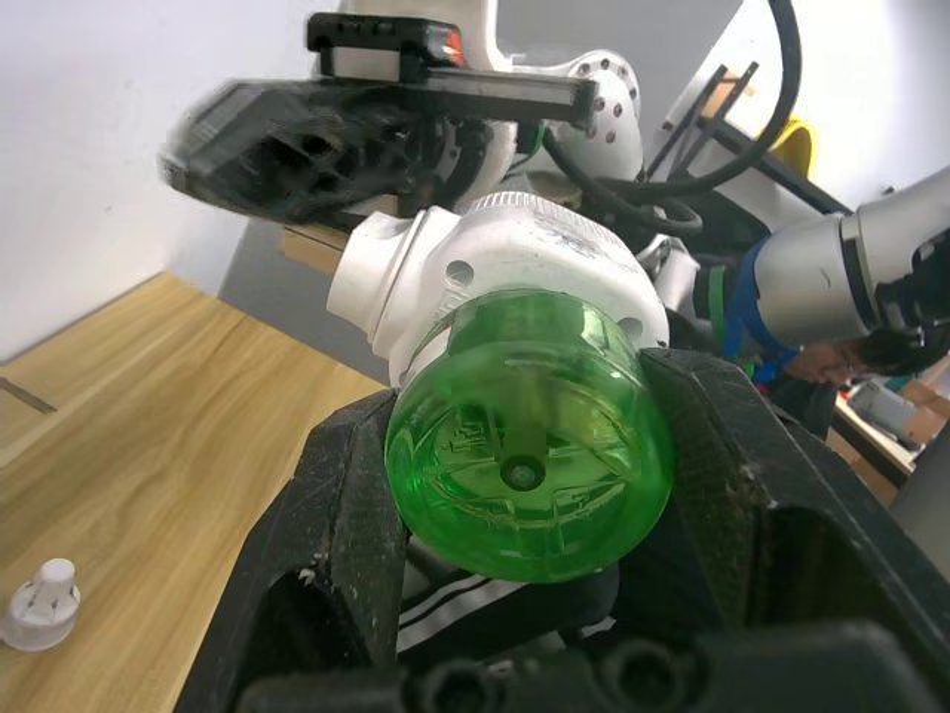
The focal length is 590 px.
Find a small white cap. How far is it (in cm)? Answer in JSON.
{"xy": [42, 602], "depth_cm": 23.5}
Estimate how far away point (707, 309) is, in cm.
30.1
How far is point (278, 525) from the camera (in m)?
0.07
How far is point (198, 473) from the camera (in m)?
0.35
